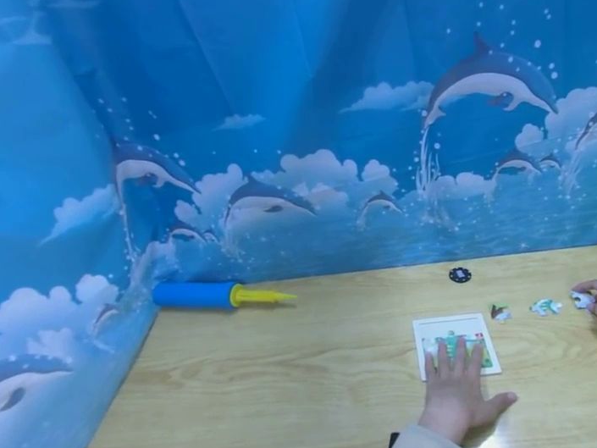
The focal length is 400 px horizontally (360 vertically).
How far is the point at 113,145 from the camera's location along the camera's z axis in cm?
67.1

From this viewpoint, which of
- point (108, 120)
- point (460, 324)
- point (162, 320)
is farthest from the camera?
point (162, 320)

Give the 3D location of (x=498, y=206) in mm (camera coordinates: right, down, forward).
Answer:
(334, -32, 630)

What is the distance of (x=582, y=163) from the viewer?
22.65 inches

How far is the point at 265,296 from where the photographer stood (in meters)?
0.728

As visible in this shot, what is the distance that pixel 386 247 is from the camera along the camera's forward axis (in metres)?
0.711

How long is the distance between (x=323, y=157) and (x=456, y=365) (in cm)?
38.5

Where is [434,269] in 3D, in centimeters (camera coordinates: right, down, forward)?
(24.5, 9.2, 69.9)

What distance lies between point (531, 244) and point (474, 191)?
171 millimetres

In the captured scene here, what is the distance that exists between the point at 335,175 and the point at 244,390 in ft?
1.252

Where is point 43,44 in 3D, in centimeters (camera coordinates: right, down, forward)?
(-30.3, -23.9, 53.7)

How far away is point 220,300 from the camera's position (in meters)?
0.744

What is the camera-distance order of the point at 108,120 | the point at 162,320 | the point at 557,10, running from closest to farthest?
the point at 557,10 < the point at 108,120 < the point at 162,320

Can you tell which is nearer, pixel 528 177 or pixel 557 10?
pixel 557 10

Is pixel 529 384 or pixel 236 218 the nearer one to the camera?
pixel 529 384

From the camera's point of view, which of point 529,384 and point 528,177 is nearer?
point 529,384

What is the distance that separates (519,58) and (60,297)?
0.718 meters

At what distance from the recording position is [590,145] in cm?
55.7

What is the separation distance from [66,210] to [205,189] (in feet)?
0.651

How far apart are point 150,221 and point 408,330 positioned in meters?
0.479

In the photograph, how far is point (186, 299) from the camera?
2.502ft

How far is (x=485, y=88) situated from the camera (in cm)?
53.4

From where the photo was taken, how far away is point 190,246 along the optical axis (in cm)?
78.1
